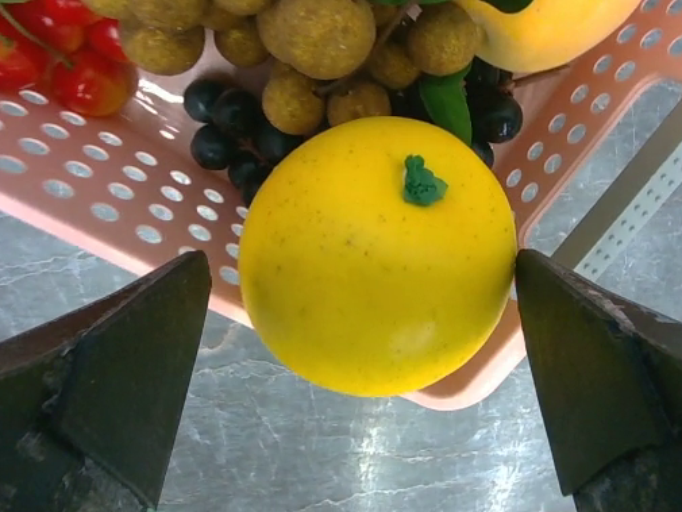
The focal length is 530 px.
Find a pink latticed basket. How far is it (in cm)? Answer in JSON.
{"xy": [114, 185], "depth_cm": 17.8}
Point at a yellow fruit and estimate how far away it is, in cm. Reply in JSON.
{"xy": [376, 292], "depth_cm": 12.4}
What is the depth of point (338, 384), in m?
0.137
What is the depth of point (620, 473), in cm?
8.8
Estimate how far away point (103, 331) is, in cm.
9.0
